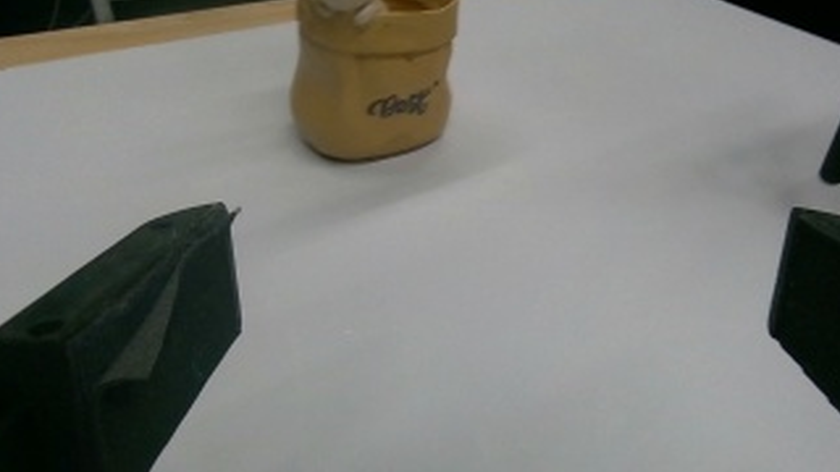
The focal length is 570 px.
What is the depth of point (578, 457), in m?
0.179
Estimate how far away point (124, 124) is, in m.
0.299
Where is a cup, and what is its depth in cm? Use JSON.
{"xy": [374, 69], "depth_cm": 25.9}
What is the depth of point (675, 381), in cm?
20.5
